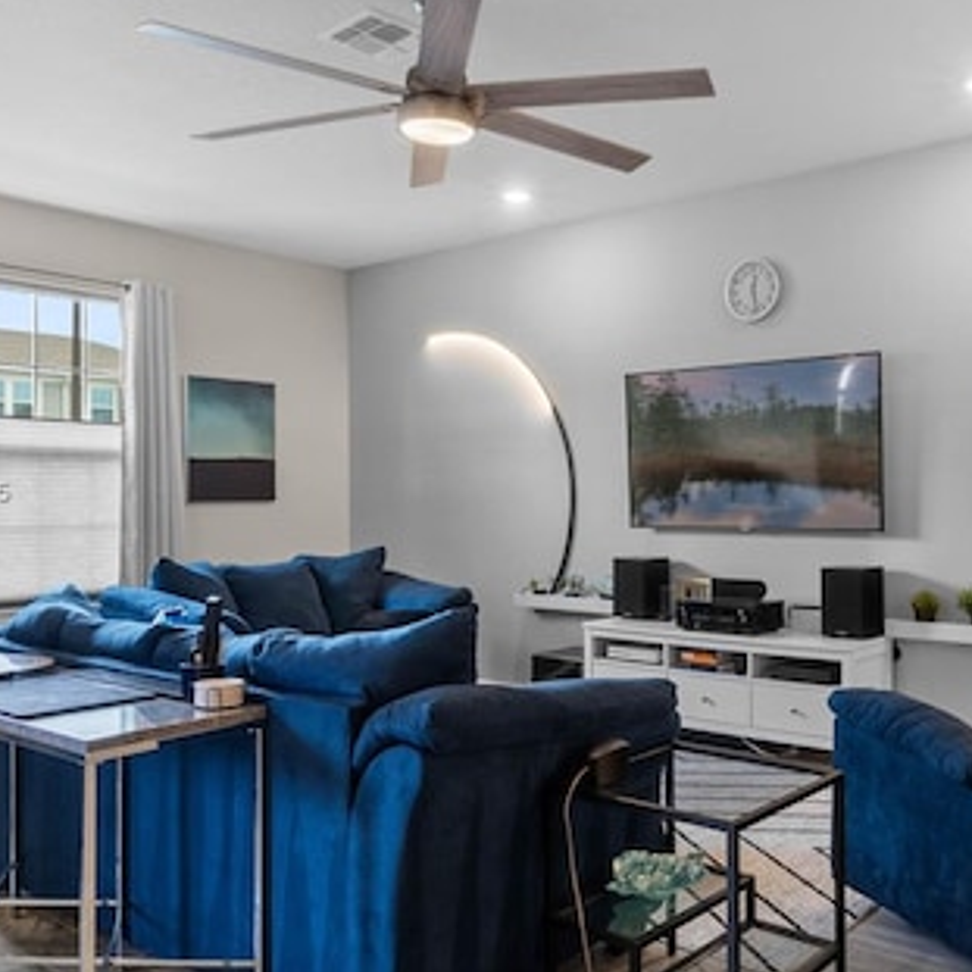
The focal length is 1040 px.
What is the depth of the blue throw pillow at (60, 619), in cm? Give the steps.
Edge pixels: (8, 621), (103, 621)
Actual size ≈ 28.1 cm
Size in pixels = 103 - 8 = 95 px
Distance from the camera = focal length × actual size / size in pixels = 1040 × 28.1 / 95 = 307.6 cm
